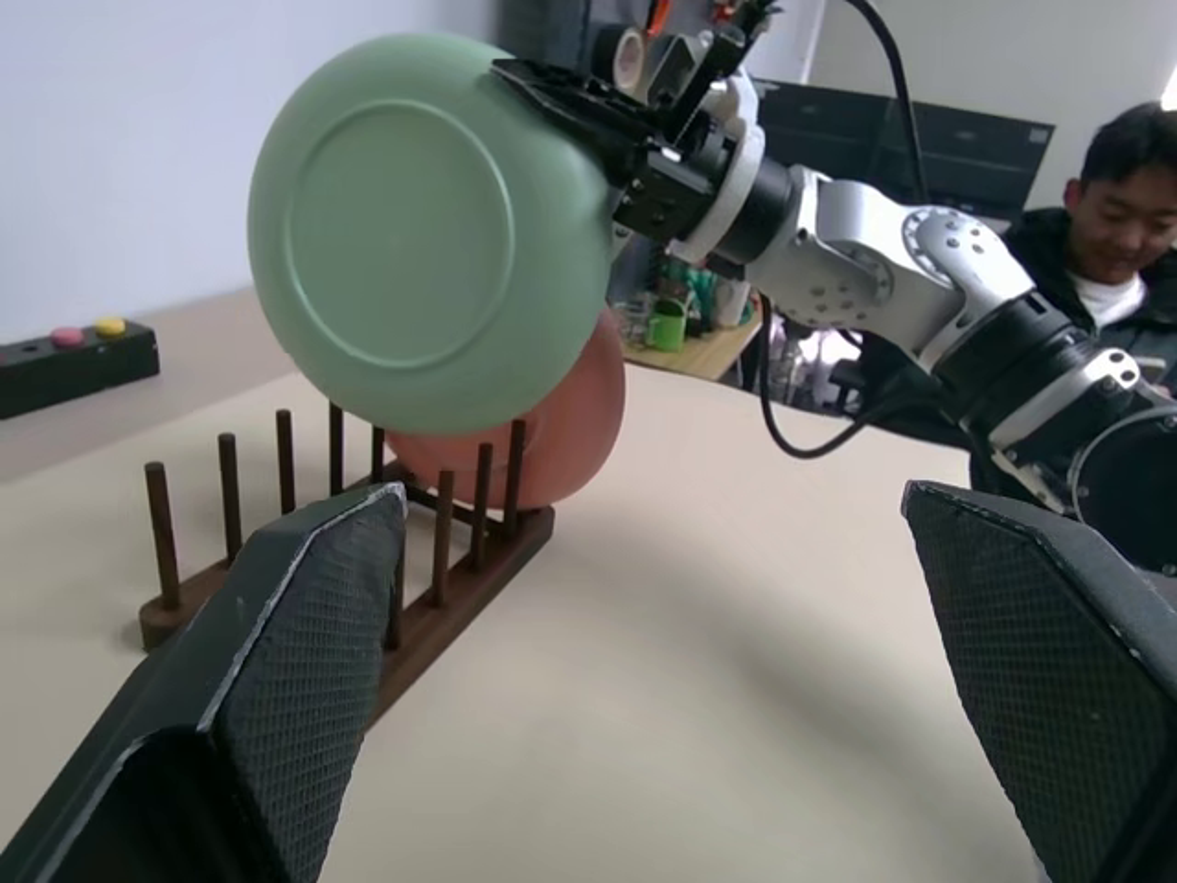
With the gripper fingers opening to 0.24 metres, is the green plate seen at (431, 221) too wide to fit between them?
No.
On screen, must the pink plate seen at (574, 427) move down or up to reach the green plate seen at (431, 221)?
Up.
